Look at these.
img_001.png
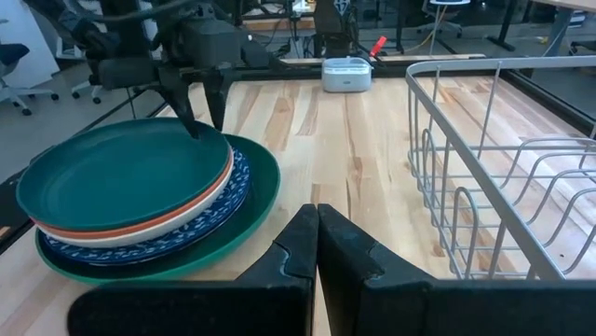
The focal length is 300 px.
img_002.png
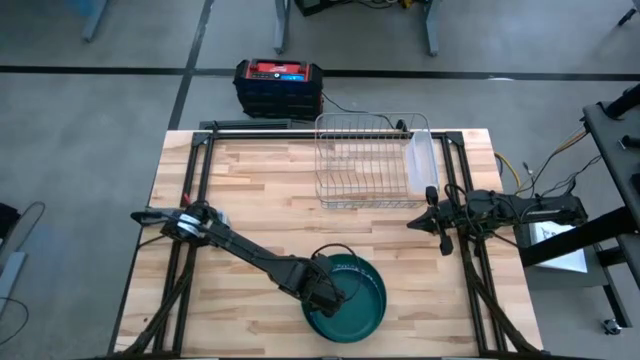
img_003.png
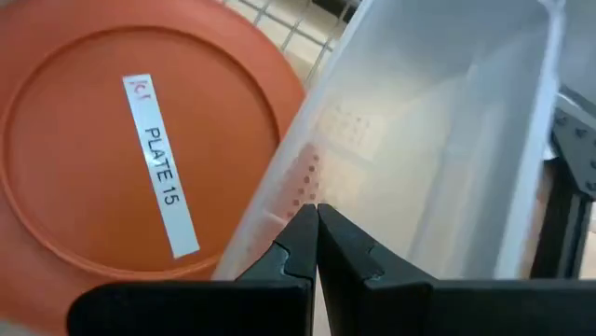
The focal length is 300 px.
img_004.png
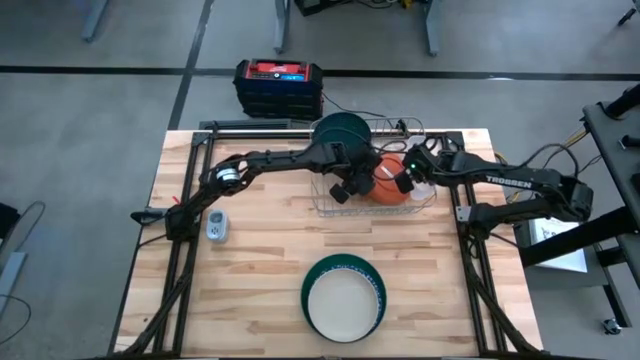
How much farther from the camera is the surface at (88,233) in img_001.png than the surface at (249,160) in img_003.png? 3.0 inches
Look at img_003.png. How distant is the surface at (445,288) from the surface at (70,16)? Approx. 6.8 inches
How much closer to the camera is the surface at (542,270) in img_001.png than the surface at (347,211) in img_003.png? 3.5 inches
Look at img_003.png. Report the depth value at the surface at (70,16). Approx. 5.2 inches
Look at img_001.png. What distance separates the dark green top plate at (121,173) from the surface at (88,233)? Approx. 4.3 inches
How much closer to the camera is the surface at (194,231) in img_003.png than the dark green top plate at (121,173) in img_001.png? 7.3 inches
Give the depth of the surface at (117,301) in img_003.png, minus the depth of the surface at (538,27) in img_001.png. -167.6 inches
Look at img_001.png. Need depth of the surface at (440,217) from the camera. Approx. 12.7 inches
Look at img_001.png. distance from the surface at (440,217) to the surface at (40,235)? Approx. 15.6 inches
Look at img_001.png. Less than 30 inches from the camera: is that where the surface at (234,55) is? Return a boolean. True
